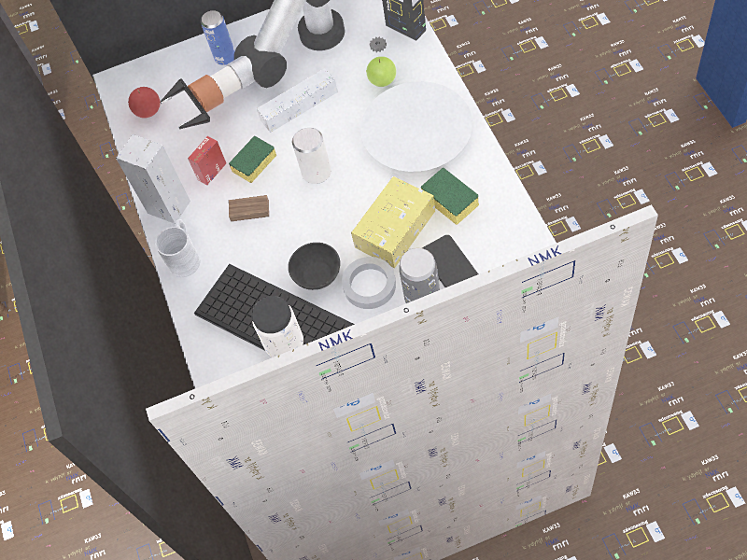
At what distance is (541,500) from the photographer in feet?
8.532

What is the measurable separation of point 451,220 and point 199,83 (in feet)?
2.082

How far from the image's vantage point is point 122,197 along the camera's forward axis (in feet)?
11.191

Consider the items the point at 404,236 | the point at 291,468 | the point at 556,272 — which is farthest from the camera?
the point at 404,236

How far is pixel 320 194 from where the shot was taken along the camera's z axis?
7.187 ft

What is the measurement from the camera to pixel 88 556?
2.825 metres

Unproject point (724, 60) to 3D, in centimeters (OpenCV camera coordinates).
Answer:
(108.7, -68.2, 314.3)

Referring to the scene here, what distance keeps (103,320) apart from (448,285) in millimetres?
690

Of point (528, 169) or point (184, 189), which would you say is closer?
point (184, 189)

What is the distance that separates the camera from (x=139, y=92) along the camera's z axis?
229.9 cm

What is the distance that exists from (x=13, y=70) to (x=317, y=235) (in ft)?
2.365

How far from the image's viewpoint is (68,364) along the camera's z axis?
158.5 centimetres

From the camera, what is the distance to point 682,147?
3251 millimetres

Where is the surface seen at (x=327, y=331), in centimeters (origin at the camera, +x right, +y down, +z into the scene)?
(-9.2, 10.3, 200.9)

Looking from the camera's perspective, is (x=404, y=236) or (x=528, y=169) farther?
(x=528, y=169)

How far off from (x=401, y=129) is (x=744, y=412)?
1320 millimetres

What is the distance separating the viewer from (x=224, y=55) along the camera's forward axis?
2.368 metres
